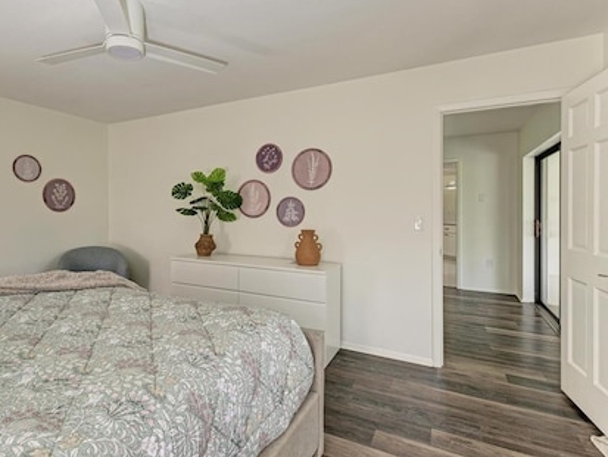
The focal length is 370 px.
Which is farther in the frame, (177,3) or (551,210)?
(551,210)

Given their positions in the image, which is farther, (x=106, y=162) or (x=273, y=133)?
(x=106, y=162)

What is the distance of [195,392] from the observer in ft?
3.95

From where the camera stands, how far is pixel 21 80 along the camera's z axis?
113 inches

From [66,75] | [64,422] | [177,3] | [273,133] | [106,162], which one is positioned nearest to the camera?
[64,422]

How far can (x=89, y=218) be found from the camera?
4.28m

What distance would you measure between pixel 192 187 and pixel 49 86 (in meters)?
1.64

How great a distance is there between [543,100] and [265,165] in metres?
2.28

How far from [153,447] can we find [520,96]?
3.21 metres

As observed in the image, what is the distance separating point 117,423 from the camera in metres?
0.97

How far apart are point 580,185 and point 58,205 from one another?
470 centimetres

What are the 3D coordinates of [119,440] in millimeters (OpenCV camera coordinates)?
(-478, 542, 926)

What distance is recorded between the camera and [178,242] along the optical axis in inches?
169

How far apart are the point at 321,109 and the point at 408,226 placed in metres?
1.33

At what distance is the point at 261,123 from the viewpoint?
382 centimetres

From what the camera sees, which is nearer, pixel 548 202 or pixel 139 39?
pixel 139 39

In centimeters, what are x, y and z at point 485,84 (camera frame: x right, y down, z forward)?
(135, -111, 309)

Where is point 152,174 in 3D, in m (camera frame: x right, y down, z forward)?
(-1.89, -0.67, 4.37)

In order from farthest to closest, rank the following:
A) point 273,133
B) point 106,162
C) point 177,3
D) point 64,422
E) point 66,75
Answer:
1. point 106,162
2. point 273,133
3. point 66,75
4. point 177,3
5. point 64,422

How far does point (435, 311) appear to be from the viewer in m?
3.32

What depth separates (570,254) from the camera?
2817 millimetres

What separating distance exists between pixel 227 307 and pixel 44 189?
311 centimetres

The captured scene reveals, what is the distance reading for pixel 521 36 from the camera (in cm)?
273
